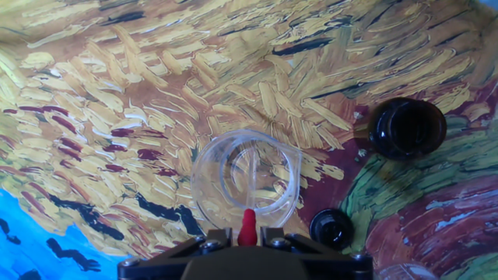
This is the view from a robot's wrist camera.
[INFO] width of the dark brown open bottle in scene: 2.4 in.
